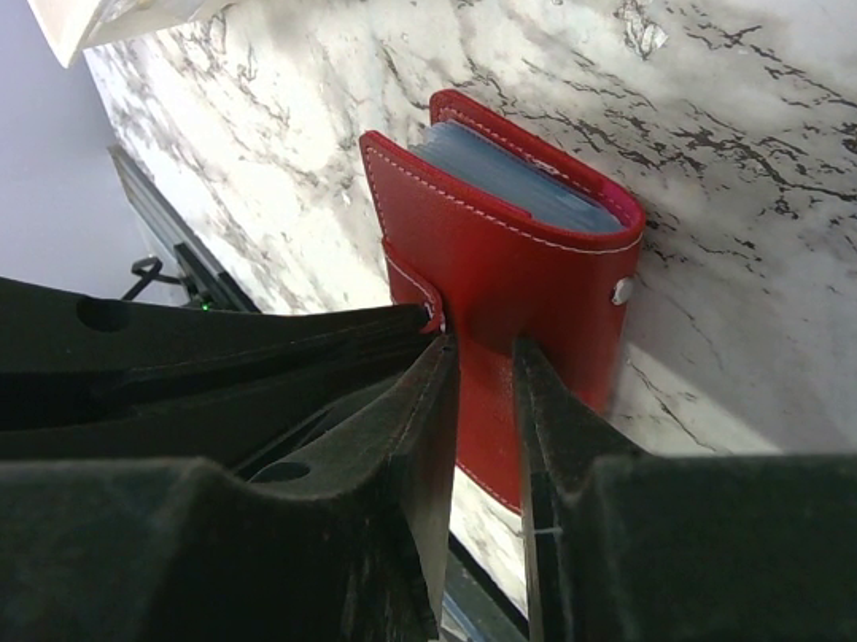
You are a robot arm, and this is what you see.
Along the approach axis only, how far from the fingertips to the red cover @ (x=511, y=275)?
0.005 meters
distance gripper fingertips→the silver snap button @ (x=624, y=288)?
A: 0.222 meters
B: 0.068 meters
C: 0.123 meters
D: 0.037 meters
D
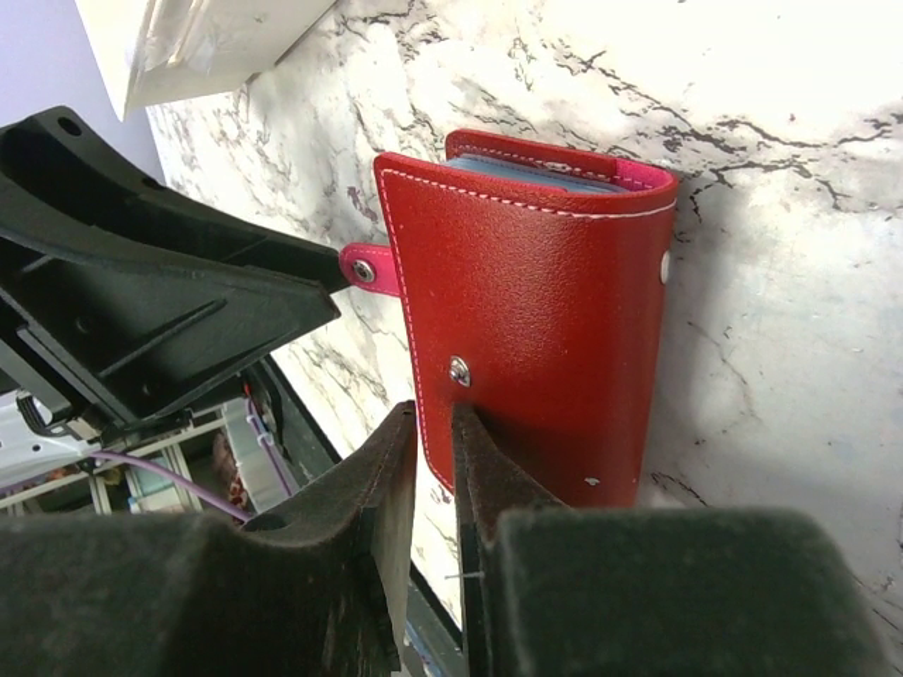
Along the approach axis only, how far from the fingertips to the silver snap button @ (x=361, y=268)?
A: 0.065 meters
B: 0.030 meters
A
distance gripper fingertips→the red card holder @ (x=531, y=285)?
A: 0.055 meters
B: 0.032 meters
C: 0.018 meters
A
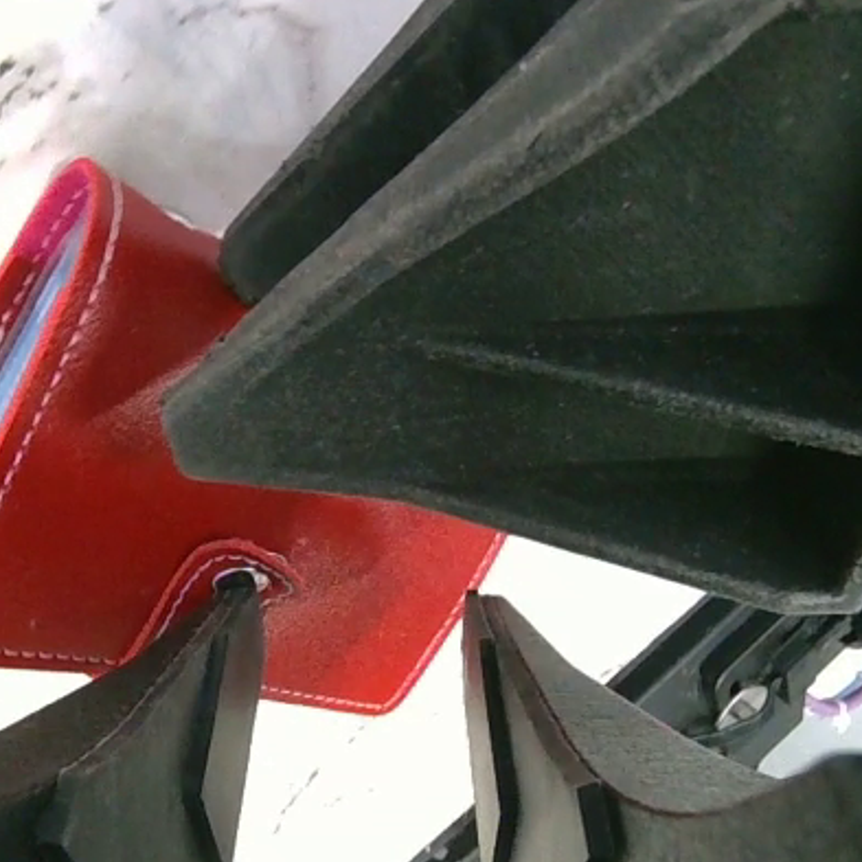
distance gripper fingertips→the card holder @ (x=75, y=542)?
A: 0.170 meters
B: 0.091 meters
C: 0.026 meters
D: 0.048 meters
D
